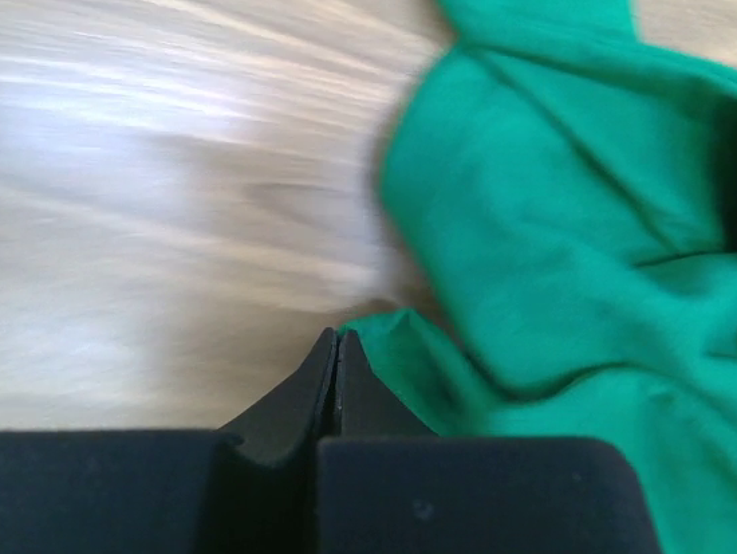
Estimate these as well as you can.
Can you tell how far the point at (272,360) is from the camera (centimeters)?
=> 16.0 cm
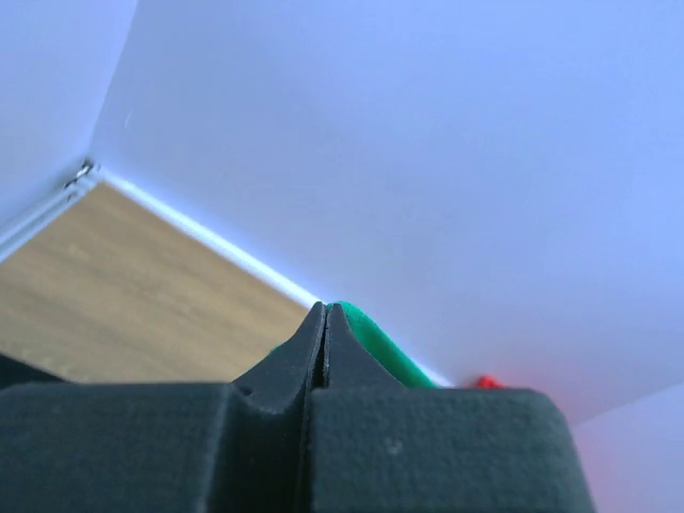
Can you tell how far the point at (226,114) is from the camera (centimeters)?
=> 64.8 cm
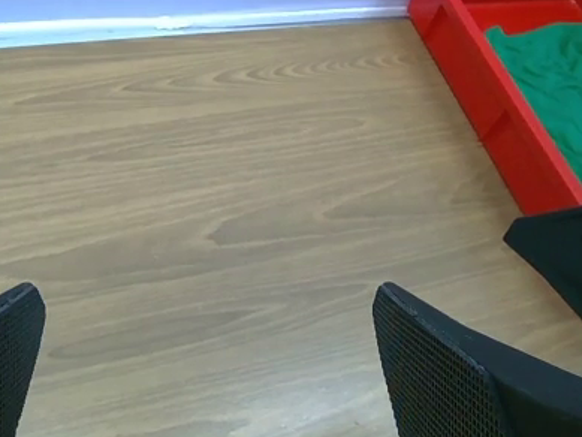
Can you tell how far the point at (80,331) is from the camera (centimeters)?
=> 41.8 cm
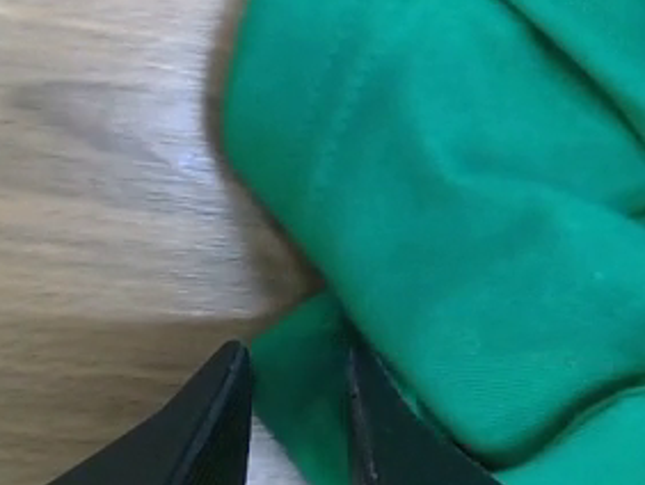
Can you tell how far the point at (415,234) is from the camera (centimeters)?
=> 15.1 cm
